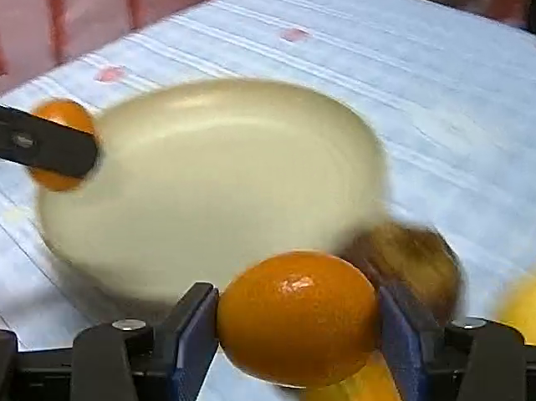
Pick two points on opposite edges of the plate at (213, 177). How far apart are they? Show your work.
Real span ~ 19.4 cm
Edge pixels: (43, 236), (371, 129)
Apparent span = sqrt((371 - 43)**2 + (236 - 129)**2) = 345 px
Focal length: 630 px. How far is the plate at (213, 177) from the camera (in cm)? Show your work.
Distance = focal length * real span / apparent span = 630 * 19.4 / 345 = 35.4 cm
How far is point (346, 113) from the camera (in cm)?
38.2
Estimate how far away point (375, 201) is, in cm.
31.7
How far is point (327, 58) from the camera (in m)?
0.503
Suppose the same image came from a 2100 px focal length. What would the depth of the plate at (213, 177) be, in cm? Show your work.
Distance = focal length * real span / apparent span = 2100 * 19.4 / 345 = 118.1 cm
